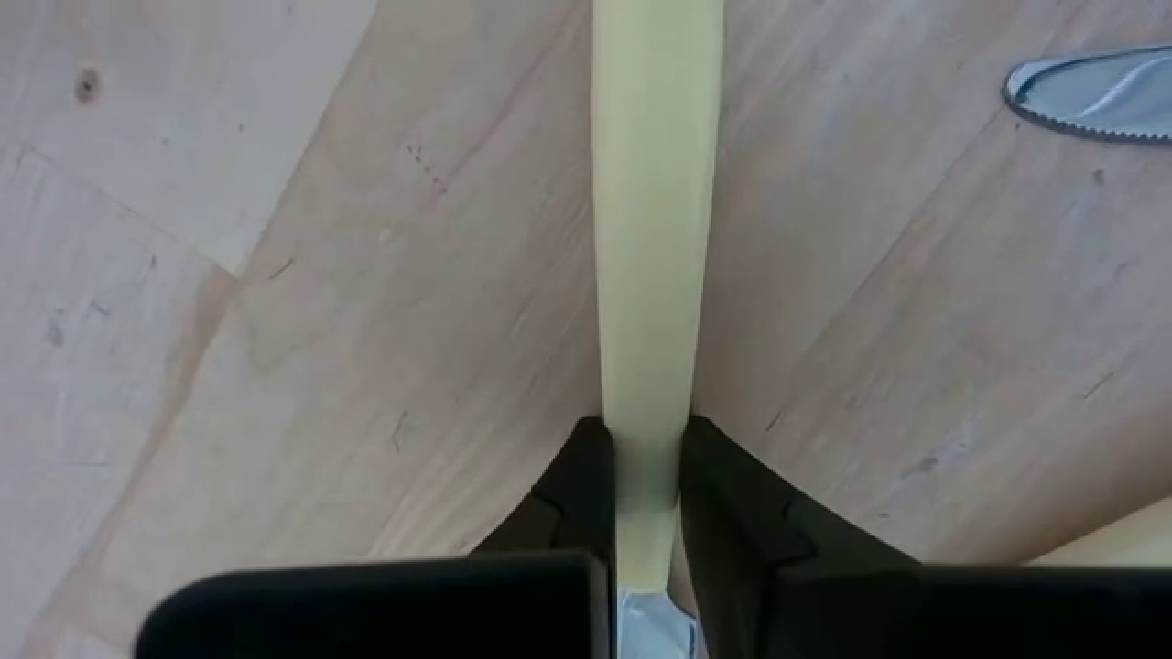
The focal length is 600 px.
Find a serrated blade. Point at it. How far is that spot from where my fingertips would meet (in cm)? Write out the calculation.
Where the fingertips would meet: at (645, 439), depth ≈ 11.0 cm
Serrated blade: at (1099, 83), depth ≈ 8.3 cm
Ahead = object depth - fingertip depth = 8.3 - 11.0 = -2.7 cm
Right of the fingertips ≈ 6.2 cm
Down from the fingertips ≈ -5.5 cm
Straight-line distance = sqrt(ahead^2 + right^2 + down^2) = sqrt((-2.7)^2 + 6.2^2 + (-5.5)^2) = 8.7 cm
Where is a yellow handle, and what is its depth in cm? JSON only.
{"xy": [641, 431], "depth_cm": 9.5}
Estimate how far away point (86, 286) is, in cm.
10.5
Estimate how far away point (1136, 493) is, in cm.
9.8
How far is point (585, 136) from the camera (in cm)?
9.1
